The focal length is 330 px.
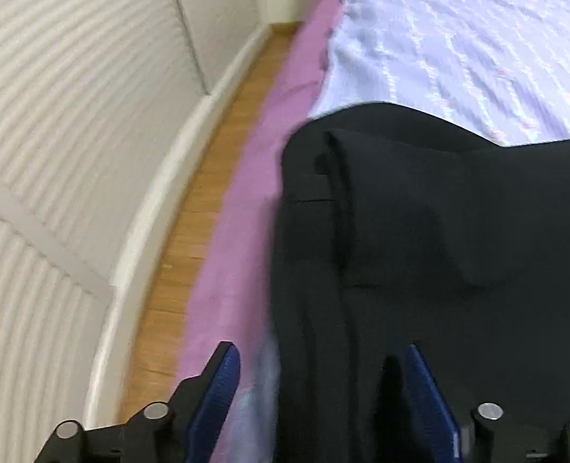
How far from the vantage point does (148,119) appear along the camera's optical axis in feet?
2.974

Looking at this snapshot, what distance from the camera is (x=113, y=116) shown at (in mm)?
743

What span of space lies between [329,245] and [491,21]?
25.93 inches

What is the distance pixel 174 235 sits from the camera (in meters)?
1.029

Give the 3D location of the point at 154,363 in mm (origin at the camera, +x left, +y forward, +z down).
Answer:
(370, 805, 352)

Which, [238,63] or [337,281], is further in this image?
[238,63]

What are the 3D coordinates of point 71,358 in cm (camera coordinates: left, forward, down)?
(48.6, 58.1, 26.3)

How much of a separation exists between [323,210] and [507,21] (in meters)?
0.695

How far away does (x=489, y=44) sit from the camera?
394 mm

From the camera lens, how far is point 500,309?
12.6 centimetres

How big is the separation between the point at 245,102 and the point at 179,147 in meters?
0.457

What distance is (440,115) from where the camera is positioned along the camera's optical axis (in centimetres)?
29.9

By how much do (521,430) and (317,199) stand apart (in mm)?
127

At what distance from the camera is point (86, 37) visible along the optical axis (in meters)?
0.578

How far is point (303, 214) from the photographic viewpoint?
0.508 feet

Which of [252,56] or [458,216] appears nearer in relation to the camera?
[458,216]

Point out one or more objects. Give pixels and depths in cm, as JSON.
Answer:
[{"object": "lavender floral bed sheet", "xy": [487, 34], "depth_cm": 41.7}]

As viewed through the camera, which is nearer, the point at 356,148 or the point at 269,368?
the point at 356,148
